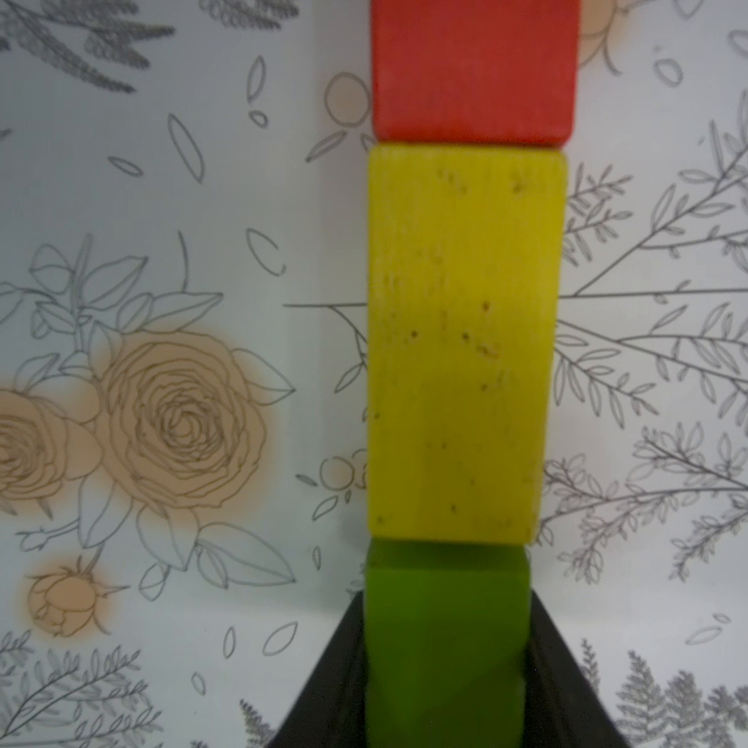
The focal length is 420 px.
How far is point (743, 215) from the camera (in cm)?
9.0
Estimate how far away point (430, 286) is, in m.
0.064
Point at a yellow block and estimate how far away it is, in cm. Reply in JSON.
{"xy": [438, 292], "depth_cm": 6.4}
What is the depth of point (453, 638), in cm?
7.2
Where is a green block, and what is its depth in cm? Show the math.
Pixel: (446, 593)
Opposite edges: (365, 642), (527, 642)
Size in the image = 527 - 365 = 162 px
True size ≈ 2.8 cm
Distance = focal length · true size / size in the image = 420 · 2.8 / 162 = 7.3 cm
